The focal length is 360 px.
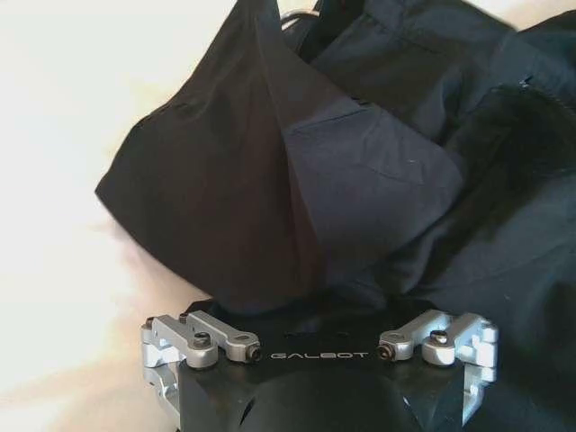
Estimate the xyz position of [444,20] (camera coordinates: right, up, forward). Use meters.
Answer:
(0.107, 0.138, 0.243)

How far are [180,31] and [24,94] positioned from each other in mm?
148

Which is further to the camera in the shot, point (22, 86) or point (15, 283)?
point (22, 86)

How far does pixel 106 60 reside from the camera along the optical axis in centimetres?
32.4

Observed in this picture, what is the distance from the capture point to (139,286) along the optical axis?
0.700 feet

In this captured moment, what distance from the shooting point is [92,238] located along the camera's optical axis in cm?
23.2

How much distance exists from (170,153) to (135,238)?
59mm

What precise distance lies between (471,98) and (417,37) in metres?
0.060

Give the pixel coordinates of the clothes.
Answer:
(361, 179)

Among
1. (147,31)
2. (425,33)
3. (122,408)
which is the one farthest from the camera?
(147,31)

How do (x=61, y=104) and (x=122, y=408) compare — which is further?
(x=61, y=104)

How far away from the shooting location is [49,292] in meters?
0.211

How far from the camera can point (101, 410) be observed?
6.95 inches

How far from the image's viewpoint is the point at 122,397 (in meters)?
0.181

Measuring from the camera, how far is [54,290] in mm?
212

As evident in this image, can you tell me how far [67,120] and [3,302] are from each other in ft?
0.504

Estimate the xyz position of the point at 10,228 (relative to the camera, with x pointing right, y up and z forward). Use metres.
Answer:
(-0.188, -0.005, 0.237)

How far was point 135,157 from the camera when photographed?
0.768ft
